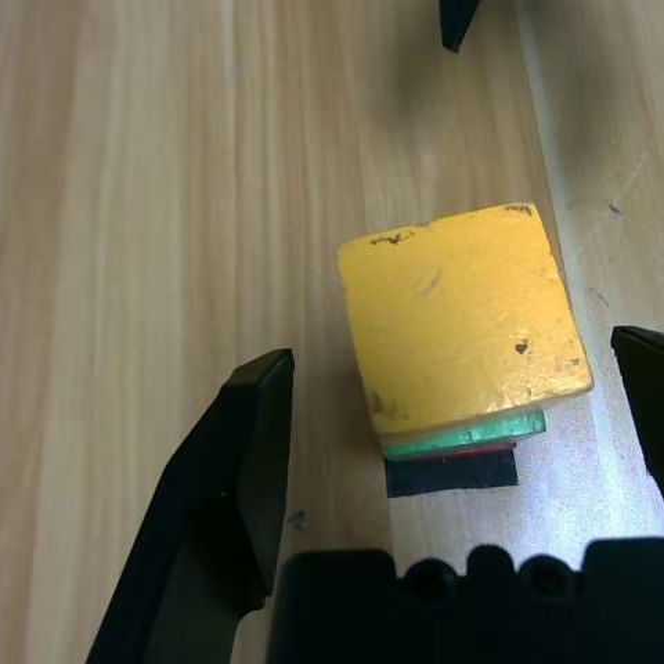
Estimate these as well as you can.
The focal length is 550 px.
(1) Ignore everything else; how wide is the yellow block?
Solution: roughly 48mm
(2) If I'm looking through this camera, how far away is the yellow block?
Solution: roughly 120mm
